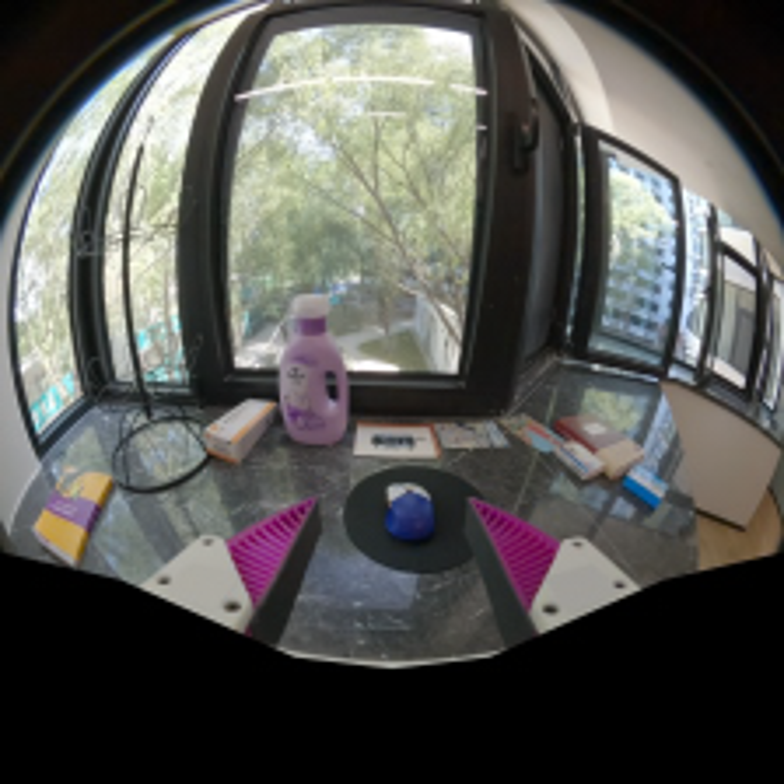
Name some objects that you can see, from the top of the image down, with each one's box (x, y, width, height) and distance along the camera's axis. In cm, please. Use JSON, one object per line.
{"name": "black wire ring stand", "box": [112, 144, 98, 350], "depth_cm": 59.0}
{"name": "purple detergent bottle", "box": [280, 294, 70, 150], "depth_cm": 53.2}
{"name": "white and orange box", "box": [203, 399, 73, 67], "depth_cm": 49.0}
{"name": "white card with orange border", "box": [354, 424, 87, 34], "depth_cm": 59.2}
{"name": "black round mouse pad", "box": [343, 466, 140, 108], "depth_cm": 42.5}
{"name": "blue computer mouse", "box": [385, 483, 49, 59], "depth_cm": 36.9}

